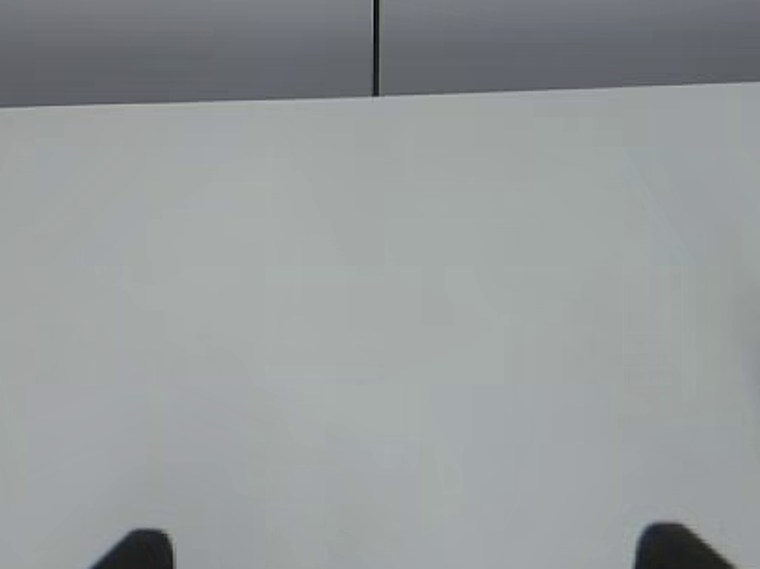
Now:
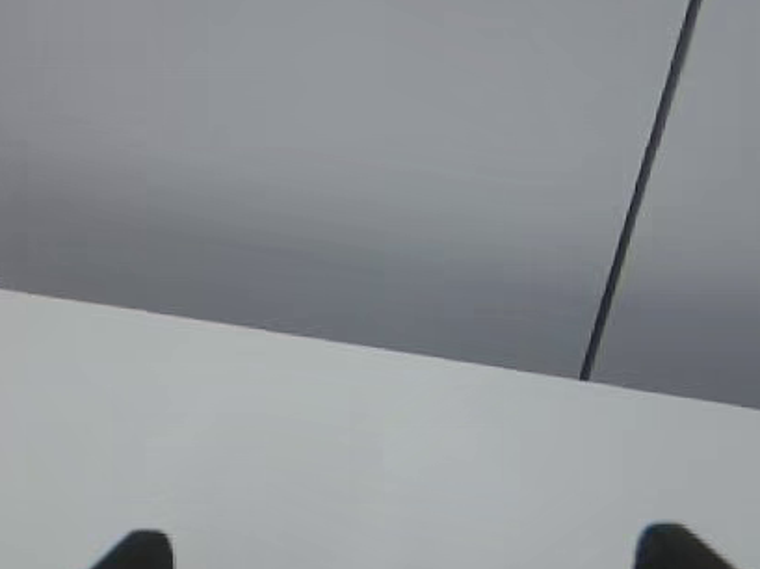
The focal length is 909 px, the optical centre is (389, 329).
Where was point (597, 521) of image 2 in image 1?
[594, 157]
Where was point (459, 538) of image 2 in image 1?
[516, 167]
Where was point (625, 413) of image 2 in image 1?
[616, 110]
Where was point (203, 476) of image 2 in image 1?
[375, 147]
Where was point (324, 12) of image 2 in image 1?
out of view
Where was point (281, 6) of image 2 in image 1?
out of view
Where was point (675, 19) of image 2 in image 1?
out of view
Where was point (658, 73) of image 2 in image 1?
out of view
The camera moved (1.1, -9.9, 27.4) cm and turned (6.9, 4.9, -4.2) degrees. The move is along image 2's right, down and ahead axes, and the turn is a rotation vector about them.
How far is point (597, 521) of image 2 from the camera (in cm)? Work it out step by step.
Match in image 1: (594, 157)
Lens distortion: small
With the camera's turn undone = (594, 157) rotated by (-6.9, -4.9, 4.2) degrees = (519, 282)
Shift in y = 282 − 521 = -239 px
Pixels from centre = 282 − 329 = -47 px
Depth = (focal length × move down − pixels from centre × move ahead) ÷ shift = (909 × (-9.9) − (-47) × 27.4) ÷ (-239) = (-8999.1 − (-1287.8)) ÷ (-239) = -7711.3 ÷ (-239) = 32.3 cm
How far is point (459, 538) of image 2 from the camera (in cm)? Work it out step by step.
Match in image 1: (516, 167)
Lens distortion: small
With the camera's turn undone = (516, 167) rotated by (-6.9, -4.9, 4.2) degrees = (444, 286)
Shift in y = 286 − 538 = -252 px
Pixels from centre = 286 − 329 = -43 px
Depth = (focal length × move down − pixels from centre × move ahead) ÷ shift = (909 × (-9.9) − (-43) × 27.4) ÷ (-252) = (-8999.1 − (-1178.2)) ÷ (-252) = -7820.9 ÷ (-252) = 31.0 cm
